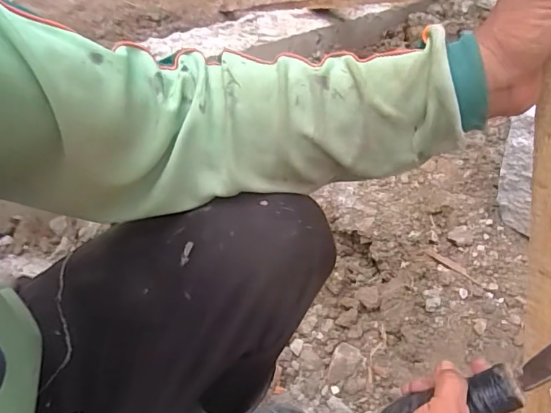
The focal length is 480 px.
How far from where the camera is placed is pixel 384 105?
334mm

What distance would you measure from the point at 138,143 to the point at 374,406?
53.7cm

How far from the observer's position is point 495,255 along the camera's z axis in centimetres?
70.9

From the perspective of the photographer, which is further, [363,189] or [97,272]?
[363,189]

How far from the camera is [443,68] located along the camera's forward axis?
1.040 ft

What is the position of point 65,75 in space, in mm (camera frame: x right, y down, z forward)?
(-117, -74, 308)

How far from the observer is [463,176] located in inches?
32.57

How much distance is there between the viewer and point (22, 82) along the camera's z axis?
0.290 m

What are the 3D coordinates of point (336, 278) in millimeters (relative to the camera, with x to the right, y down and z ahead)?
(105, 121, 788)

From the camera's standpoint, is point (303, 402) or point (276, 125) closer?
point (276, 125)

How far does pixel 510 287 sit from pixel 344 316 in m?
0.265

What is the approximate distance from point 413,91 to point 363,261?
536 millimetres

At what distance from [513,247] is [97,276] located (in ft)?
1.963

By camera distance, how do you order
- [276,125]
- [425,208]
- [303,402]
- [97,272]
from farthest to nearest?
[425,208], [303,402], [97,272], [276,125]

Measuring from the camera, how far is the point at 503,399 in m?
0.356

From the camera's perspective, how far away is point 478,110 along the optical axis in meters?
0.338

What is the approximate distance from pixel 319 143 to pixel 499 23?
146mm

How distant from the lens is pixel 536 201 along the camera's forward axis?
1.305 ft

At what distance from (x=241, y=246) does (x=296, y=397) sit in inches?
17.01

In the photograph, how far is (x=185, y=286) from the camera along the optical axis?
363 millimetres

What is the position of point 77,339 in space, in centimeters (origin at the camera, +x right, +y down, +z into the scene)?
(-14.7, 10.4, 39.0)

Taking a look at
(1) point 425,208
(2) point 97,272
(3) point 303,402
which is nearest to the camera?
(2) point 97,272

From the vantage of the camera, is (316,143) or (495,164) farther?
(495,164)
